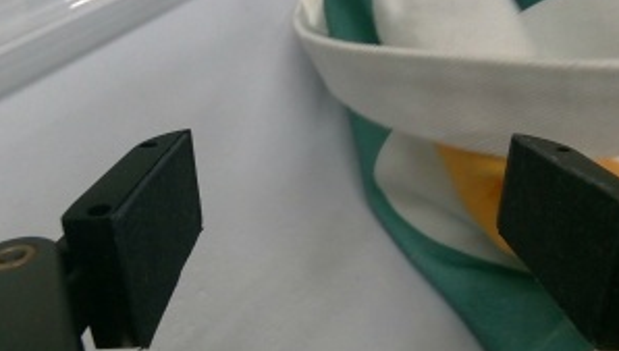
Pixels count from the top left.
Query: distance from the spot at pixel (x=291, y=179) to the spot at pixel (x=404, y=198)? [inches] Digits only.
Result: 1.8
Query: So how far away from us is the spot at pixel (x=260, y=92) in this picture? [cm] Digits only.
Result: 19.9
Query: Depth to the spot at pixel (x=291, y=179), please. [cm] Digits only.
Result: 18.2
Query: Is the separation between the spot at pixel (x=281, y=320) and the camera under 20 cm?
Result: yes
